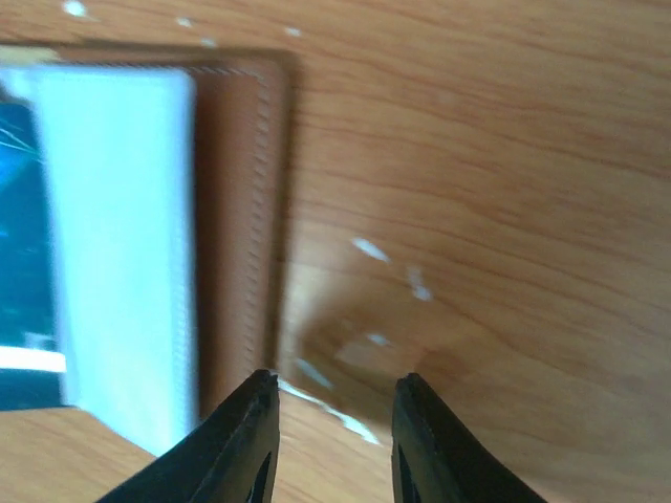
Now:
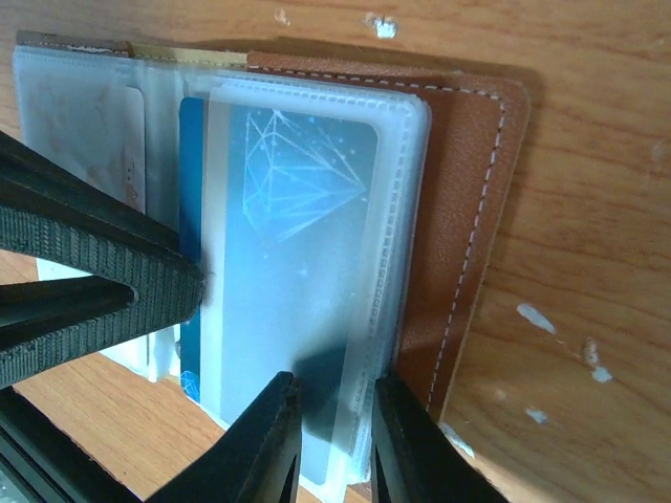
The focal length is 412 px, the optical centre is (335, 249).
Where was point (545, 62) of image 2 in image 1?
[364, 22]
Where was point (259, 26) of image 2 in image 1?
out of view
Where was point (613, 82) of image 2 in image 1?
[415, 41]
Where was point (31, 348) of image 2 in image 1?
out of view
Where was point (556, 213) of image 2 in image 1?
[380, 154]
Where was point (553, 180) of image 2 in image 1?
[376, 125]
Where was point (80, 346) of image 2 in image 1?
out of view
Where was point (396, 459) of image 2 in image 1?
on the gripper
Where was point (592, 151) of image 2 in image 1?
[404, 99]
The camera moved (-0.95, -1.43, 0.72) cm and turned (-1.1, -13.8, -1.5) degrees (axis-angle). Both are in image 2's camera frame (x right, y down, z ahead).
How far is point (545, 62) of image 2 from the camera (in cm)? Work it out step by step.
Same point in image 1: (364, 22)
Lens distortion: small
Without the rotation = (364, 22) rotated by (1.1, 13.8, 1.5) degrees = (475, 2)
Parallax in x = 475 - 545 = -70 px
Pixels from centre = 475 - 335 = 140 px
Depth = (focal length * move right - pixels from centre * move ahead) / parallax = (412 * (-0.95) - 140 * 0.72) / (-70) = (-391.4 - 100.8) / (-70) = -492.2 / (-70) = 7.0 cm
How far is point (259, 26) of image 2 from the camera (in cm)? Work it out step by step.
Same point in image 1: out of view, so can't triangulate
Estimated depth ≈ 9.3 cm
